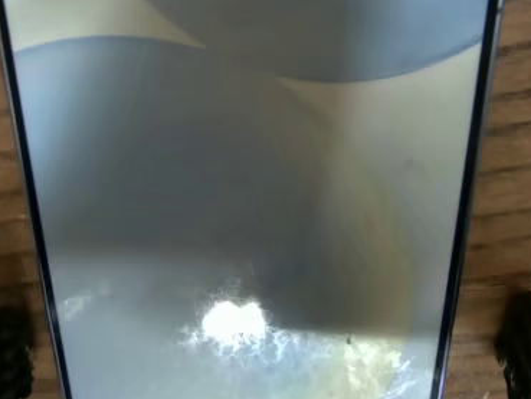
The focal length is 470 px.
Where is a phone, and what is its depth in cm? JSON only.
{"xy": [246, 58], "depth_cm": 7.4}
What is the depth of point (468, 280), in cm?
9.3
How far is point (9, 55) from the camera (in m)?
0.07
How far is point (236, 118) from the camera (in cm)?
7.7
